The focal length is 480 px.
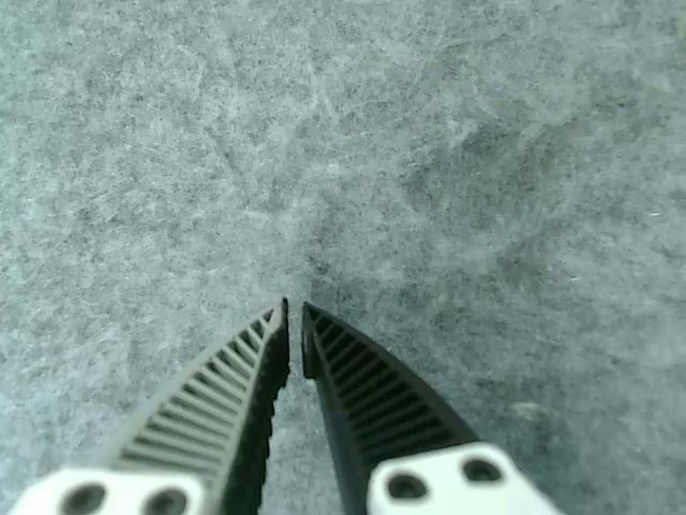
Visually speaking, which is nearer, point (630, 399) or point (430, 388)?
point (430, 388)

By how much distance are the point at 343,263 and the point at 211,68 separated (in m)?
0.09

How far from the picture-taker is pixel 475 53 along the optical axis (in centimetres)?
17.5

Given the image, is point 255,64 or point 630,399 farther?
point 255,64

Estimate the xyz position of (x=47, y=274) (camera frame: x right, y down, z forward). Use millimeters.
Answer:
(-95, 5, 157)

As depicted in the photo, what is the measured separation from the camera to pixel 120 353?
0.490ft

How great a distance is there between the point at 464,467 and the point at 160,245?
12.0cm

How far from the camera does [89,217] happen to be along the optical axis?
0.533 ft

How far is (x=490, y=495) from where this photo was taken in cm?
7.1

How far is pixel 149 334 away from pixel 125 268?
0.92 inches

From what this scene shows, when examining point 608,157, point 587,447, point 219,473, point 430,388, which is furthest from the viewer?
point 608,157

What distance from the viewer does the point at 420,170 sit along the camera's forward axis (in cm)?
16.3

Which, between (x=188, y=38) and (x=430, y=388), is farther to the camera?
(x=188, y=38)

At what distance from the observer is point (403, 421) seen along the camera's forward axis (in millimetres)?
92

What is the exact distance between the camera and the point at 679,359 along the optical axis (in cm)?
14.5

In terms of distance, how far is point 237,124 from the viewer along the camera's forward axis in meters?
0.17

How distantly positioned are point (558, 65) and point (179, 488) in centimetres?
17.6

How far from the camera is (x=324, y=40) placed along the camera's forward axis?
0.18 meters

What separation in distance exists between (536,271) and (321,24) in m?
0.12

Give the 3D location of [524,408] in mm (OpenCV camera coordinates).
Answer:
(54, 43, 142)

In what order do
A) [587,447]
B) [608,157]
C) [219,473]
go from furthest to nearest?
[608,157]
[587,447]
[219,473]

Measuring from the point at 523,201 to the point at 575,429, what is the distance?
7.1 cm

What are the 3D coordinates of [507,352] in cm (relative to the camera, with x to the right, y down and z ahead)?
(5.0, 2.8, 14.7)
